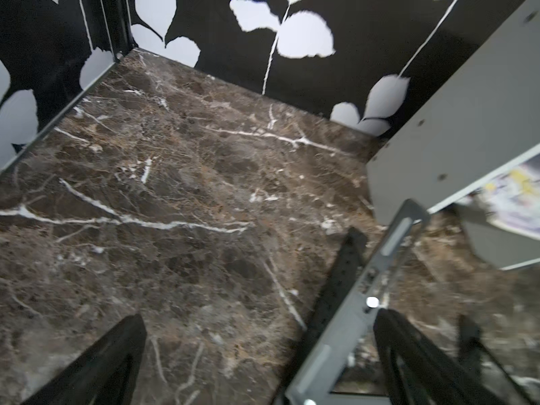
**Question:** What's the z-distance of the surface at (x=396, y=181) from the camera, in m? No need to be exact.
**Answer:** Its depth is about 0.35 meters.

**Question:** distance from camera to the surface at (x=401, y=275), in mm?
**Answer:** It's roughly 343 millimeters from the lens.

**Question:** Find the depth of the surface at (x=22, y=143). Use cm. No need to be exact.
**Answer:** 29 centimeters or so.

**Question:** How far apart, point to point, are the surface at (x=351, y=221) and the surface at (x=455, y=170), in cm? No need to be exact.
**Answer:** Around 14 centimeters, point to point.

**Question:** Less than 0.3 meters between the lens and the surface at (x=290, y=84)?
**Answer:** no

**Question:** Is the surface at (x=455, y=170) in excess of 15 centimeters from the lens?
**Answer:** yes

